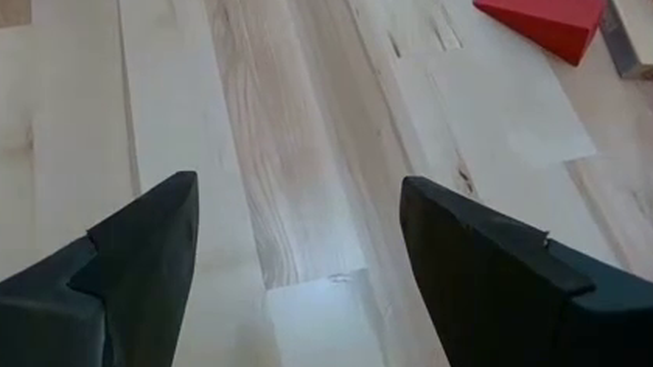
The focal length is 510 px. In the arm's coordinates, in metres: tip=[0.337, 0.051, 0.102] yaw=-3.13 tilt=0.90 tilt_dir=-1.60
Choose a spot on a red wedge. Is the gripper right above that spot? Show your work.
Red wedge: pixel (538, 11)
Going straight down, the gripper lands at: (268, 294)
Offset right in the image ≈ 0.144 m
Offset up in the image ≈ 0.143 m
Image right, in the arm's axes = (cos(yaw), sin(yaw)) = (cos(-3.13), sin(-3.13)) = (-1.000, -0.012)
Image up, in the arm's axes = (-sin(yaw), cos(yaw)) = (0.012, -1.000)
Move = offset right × image right + offset up × image up = 0.144 × (-1.000, -0.012) + 0.143 × (0.012, -1.000) = (-0.142, -0.145) m
Target = tip + move = (0.337, 0.051) + (-0.142, -0.145) = (0.195, -0.094) m
Distance to move = √((-0.142)² + (-0.145)²) = 0.203 m
Lined up (within 0.02 m)? 0.203 ≥ 0.02, so no
